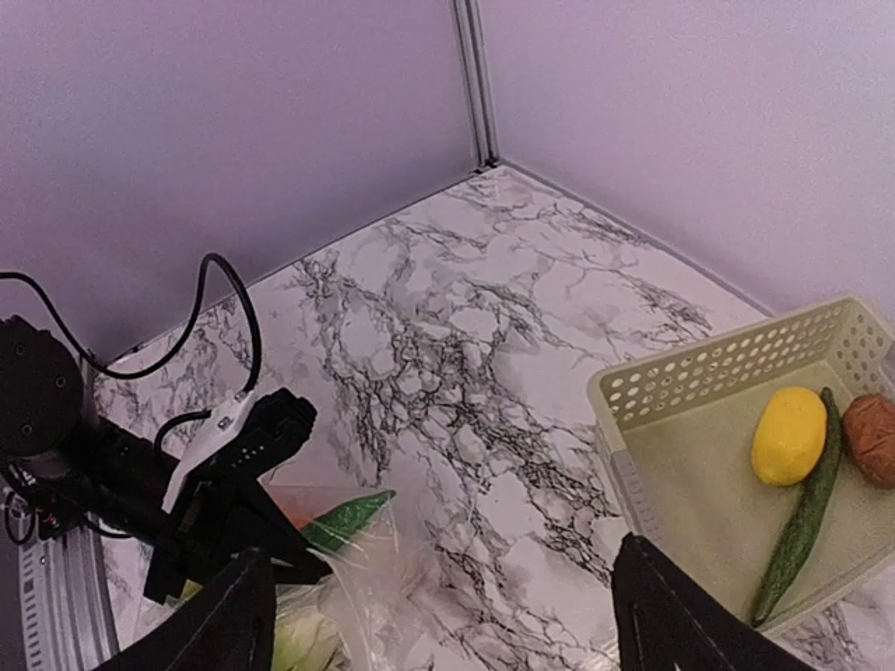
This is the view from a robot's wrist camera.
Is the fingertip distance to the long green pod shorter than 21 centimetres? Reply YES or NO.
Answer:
NO.
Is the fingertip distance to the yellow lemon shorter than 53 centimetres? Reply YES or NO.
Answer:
YES.
